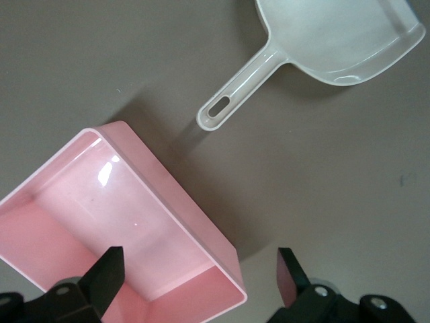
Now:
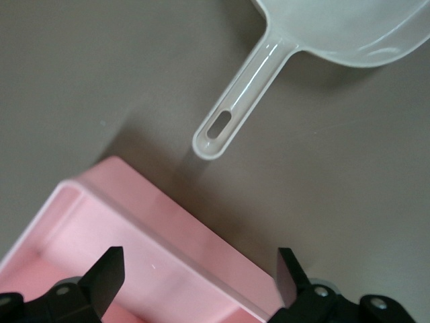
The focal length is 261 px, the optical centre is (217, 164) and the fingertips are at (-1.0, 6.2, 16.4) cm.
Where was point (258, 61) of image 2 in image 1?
[256, 65]
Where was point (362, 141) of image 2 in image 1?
[325, 144]
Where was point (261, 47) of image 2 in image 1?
[260, 55]
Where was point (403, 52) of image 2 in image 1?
[363, 79]
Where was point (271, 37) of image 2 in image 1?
[269, 49]
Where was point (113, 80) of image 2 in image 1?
[135, 56]
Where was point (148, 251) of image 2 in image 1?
[135, 209]
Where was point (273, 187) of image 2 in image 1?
[250, 170]
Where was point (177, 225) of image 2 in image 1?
[167, 186]
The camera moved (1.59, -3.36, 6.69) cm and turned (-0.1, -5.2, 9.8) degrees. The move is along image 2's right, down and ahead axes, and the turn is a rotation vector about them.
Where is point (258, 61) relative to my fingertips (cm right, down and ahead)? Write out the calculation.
Match in image 1: (256, 65)
Lens distortion: small
Corrected for the turn = (256, 65) rotated by (0.1, 5.2, -9.8) degrees = (263, 56)
Shift in x = 263 − 258 = 5 px, too small to triangulate
Depth by eye ≈ 22.1 cm
Right of the camera ≈ 3.6 cm
Down from the camera ≈ -8.8 cm
From the fingertips = (right, down, depth) − fingertips = (3.6, -8.8, 22.1) − (-1.0, 6.2, 16.4) = (4.6, -15.0, 5.7) cm
Is that point where the fingertips would close? no
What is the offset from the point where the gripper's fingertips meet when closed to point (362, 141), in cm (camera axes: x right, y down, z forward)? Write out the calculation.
Match in image 1: (325, 144)
Lens distortion: small
Corrected for the turn = (325, 144) rotated by (0.1, 5.2, -9.8) degrees = (348, 122)
Shift in y = 122 − 141 = -19 px
Pixels from centre = 122 − 164 = -42 px
Depth = (focal length × move down − pixels from centre × move ahead) / shift = (261 × (-3.36) − (-42) × 6.69) / (-19) = (-876.96 − (-280.98)) / (-19) = -595.98 / (-19) = 31.4 cm
Right of the camera ≈ 17.6 cm
Down from the camera ≈ -2.8 cm
From the fingertips = (right, down, depth) − fingertips = (17.6, -2.8, 31.4) − (-1.0, 6.2, 16.4) = (18.6, -9.0, 15.0) cm
Is that point where the fingertips would close? no
